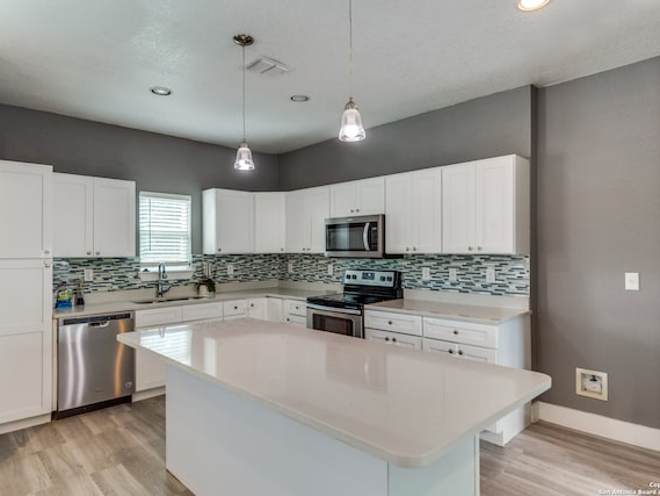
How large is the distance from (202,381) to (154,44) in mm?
2083

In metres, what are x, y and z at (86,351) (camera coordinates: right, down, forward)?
(-2.08, 0.88, 3.54)

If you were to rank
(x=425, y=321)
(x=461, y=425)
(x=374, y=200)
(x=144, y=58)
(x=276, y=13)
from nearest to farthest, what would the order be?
1. (x=461, y=425)
2. (x=276, y=13)
3. (x=144, y=58)
4. (x=425, y=321)
5. (x=374, y=200)

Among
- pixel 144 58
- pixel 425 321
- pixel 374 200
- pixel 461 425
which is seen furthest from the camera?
pixel 374 200

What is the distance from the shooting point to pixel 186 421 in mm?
2449

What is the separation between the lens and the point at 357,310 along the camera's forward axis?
3758 millimetres

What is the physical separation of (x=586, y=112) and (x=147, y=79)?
3344mm

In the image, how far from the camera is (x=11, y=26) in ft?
7.93

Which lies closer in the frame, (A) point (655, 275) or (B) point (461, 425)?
(B) point (461, 425)

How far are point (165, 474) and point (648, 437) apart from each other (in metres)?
3.26

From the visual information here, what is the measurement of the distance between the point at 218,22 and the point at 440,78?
169 centimetres

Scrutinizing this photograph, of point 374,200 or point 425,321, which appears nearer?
point 425,321

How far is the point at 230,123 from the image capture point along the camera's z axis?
4.27 meters

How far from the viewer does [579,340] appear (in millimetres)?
3217

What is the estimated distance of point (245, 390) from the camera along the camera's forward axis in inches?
59.9

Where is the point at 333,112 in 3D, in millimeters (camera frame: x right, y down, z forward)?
(32, -1293, 3973)

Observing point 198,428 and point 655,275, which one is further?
point 655,275

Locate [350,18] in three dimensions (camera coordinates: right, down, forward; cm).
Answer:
(12, -129, 235)

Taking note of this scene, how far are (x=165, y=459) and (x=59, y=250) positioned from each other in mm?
2064

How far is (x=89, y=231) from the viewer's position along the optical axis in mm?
3834

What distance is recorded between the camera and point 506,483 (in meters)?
2.51

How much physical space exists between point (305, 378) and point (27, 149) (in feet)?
12.0

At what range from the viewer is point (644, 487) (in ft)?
8.04
